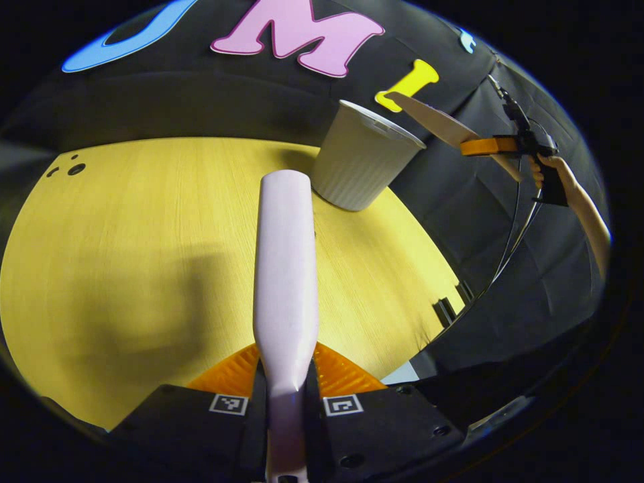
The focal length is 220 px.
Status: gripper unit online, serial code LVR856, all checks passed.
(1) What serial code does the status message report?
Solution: The serial code is LVR856.
(2) Let me know the depth of the counter located at (x=127, y=235). [mm] Roughly is fine.
Solution: 229
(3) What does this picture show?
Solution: A gripper holds a long, pale, rounded object above a yellow wood-grain table, seen through a wide-angle lens.
(4) Compared with the point located at (x=284, y=268), is the spot at pixel (x=212, y=255) farther from the camera? Write 1 for yes and 0 for no.
Solution: 1
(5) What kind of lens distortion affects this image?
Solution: Strong fisheye distortion with dark corners
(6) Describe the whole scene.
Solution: A gripper with orange parts and square black-and-white markers holds a smooth, pale pinkish object over a light wooden table. A whitish bin-like container stands near the far edge, and another robotic arm or gripper device is at the right. Dark fabric hangs behind, decorated with large colourful letters.
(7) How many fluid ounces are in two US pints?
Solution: 32 US fluid ounces
(8) How far does the point located at (x=284, y=268) sit from the spot at pixel (x=212, y=255)? [mm] Roughly is fine.
Solution: 224
